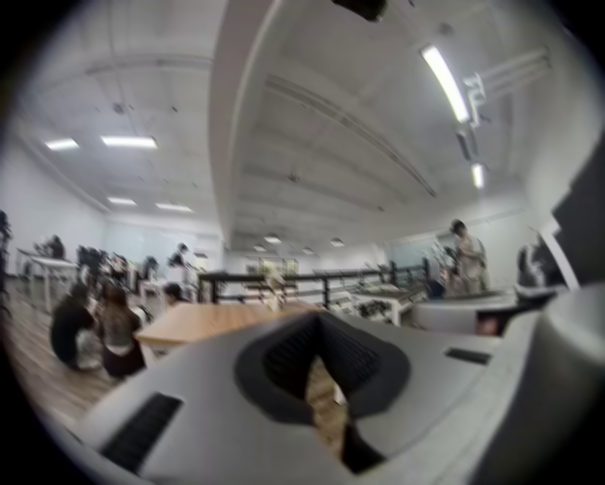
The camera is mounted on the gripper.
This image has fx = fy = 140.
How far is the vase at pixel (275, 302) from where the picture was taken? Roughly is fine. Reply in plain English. The depth is 4 ft.
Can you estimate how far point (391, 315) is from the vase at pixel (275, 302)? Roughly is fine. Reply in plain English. Looks like 8 ft.
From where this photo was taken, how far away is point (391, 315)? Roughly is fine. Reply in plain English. Point (391, 315) sits about 8 ft away.
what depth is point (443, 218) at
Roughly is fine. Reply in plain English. Point (443, 218) sits about 12 ft away.
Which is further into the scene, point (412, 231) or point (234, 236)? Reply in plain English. Point (234, 236) is the more distant one.
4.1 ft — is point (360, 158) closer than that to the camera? No.
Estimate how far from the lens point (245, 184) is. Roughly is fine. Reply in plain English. Roughly 14 ft from the viewpoint.
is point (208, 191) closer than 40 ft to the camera Yes.
